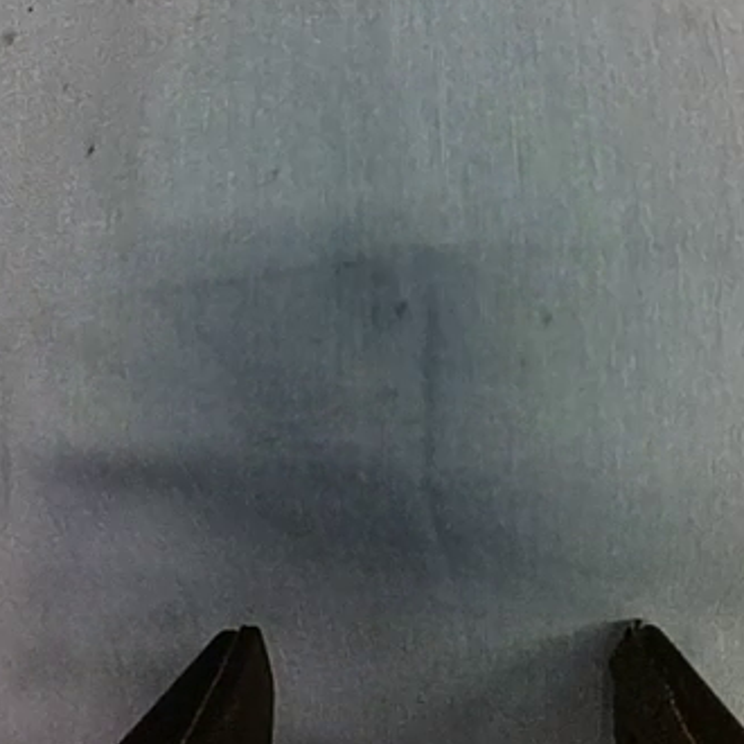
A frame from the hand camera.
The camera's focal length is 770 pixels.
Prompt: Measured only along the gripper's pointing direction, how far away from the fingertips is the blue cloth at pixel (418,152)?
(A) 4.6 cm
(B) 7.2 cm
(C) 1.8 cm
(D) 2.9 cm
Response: D

